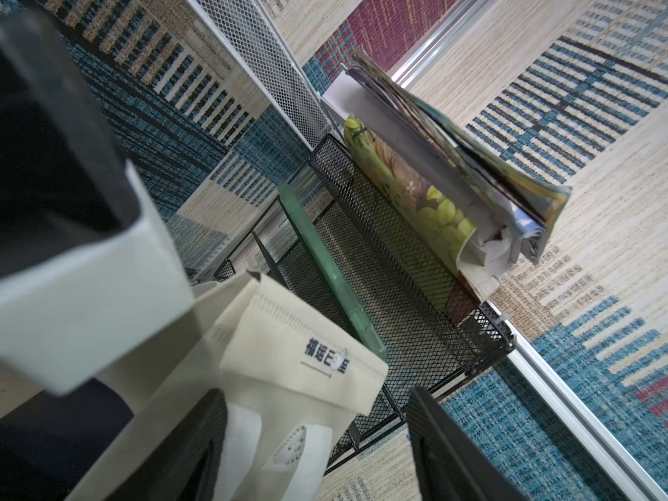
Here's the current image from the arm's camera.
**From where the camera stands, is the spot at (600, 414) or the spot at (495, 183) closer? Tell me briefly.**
The spot at (495, 183), I think.

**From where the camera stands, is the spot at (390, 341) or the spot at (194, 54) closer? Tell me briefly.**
The spot at (194, 54), I think.

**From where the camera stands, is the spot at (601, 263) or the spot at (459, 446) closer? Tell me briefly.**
The spot at (459, 446), I think.

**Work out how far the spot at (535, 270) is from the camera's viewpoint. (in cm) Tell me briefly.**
About 39.4 centimeters.

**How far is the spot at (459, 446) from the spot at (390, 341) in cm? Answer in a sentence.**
It's about 39.3 centimeters.

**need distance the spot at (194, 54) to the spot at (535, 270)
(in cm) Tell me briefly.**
Close to 50.9 centimeters.

